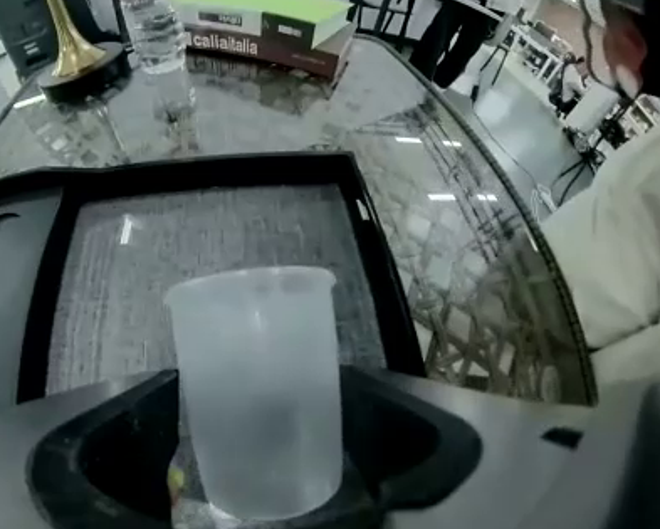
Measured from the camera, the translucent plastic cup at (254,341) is 6.3 cm away.
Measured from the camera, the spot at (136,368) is 9.9 cm away.
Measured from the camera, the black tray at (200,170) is 13.9 cm away.
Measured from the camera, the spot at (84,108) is 17.2 cm away.
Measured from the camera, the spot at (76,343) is 9.0 cm away.
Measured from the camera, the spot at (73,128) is 15.7 cm away.
